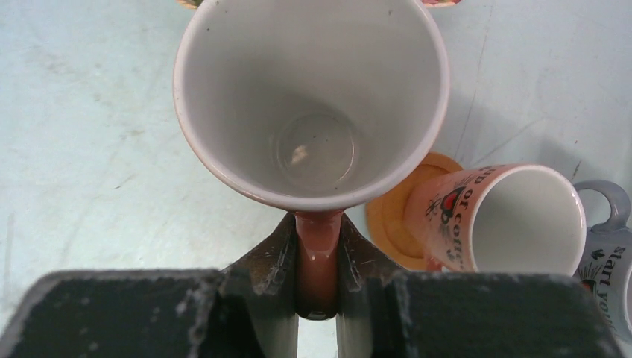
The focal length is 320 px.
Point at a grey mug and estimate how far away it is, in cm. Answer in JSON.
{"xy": [607, 246], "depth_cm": 18.8}
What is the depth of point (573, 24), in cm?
27.2
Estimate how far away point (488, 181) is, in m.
0.15
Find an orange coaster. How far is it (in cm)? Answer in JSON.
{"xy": [391, 220], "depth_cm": 23.5}
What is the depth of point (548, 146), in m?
0.27
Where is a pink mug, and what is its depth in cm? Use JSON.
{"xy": [313, 97], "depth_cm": 15.0}
